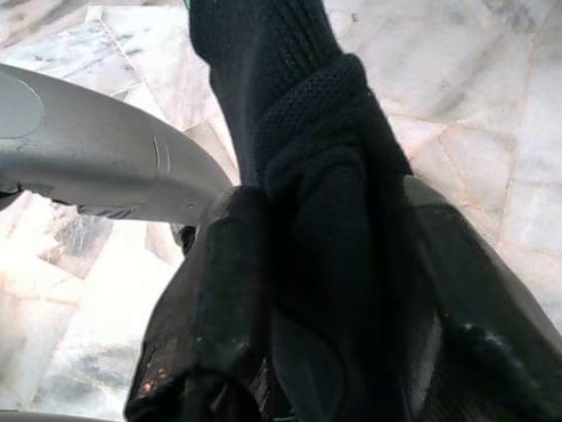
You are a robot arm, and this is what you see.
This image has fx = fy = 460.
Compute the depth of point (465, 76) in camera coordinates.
41.1 inches

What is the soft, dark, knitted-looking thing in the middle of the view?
A piece of black fabric

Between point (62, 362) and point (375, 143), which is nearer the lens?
point (375, 143)

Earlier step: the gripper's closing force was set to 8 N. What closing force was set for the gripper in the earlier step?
The closing force was set to 8 N.

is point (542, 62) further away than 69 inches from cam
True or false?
false

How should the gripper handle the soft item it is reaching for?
Pinch a fold of it gently and lift slowly so the knit doesn't snag or stretch.

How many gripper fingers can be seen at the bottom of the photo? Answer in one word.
Two

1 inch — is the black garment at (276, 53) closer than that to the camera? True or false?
false

